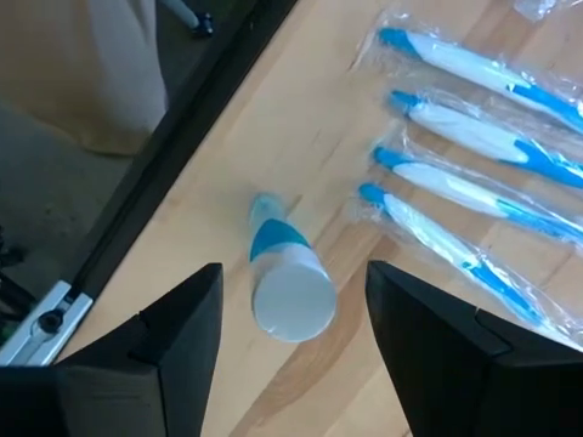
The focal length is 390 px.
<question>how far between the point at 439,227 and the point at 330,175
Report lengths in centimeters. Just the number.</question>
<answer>5.9</answer>
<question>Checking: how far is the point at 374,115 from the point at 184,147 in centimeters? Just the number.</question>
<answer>8.8</answer>
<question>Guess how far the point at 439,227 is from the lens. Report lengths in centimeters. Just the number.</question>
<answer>19.5</answer>
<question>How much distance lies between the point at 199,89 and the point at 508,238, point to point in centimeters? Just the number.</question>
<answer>16.5</answer>
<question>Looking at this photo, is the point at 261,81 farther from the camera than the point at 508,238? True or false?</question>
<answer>False.</answer>
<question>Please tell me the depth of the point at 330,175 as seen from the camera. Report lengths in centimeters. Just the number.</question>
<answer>18.6</answer>
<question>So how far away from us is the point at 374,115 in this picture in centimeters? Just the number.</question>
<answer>18.3</answer>
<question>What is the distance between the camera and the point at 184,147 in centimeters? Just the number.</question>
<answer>17.6</answer>
